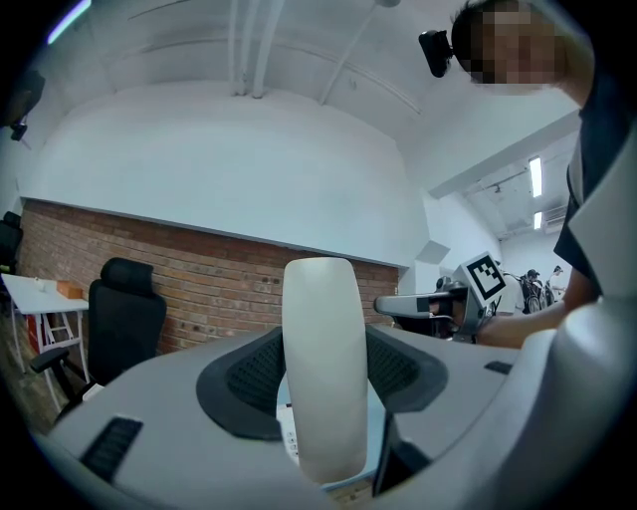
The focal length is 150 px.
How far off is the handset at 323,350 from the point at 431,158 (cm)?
186.0 cm

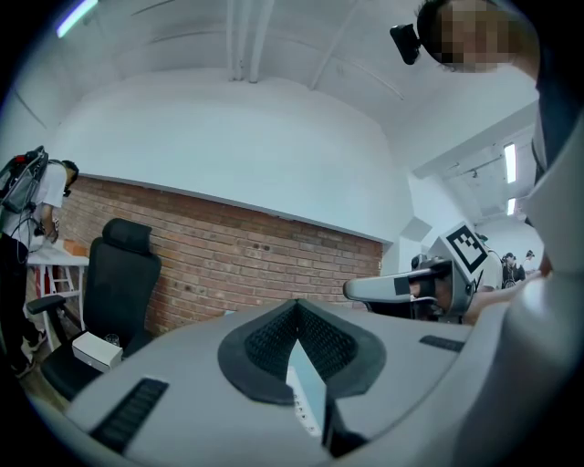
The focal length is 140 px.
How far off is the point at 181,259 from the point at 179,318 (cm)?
39.6 cm

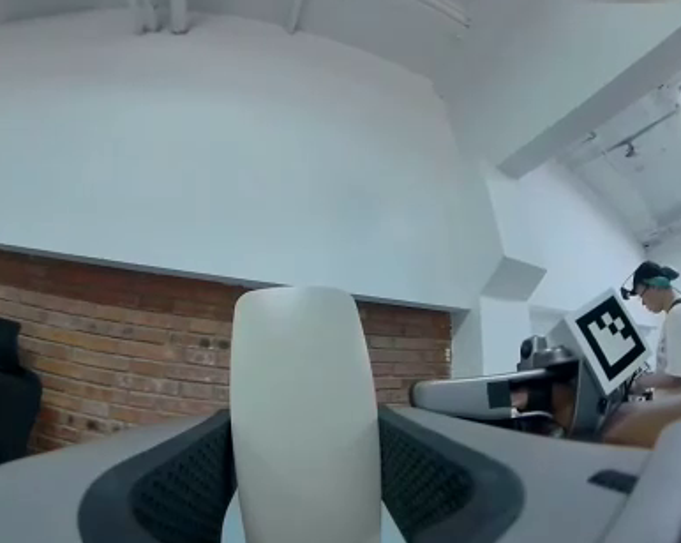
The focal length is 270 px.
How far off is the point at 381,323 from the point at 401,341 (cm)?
12.6 cm

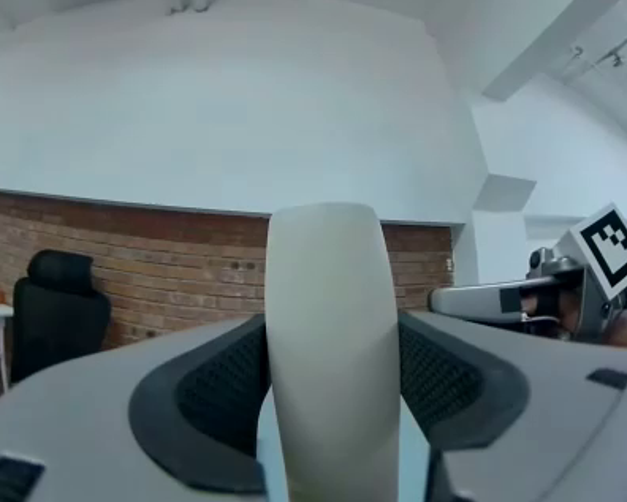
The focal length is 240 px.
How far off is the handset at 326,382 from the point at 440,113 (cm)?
155.5 cm

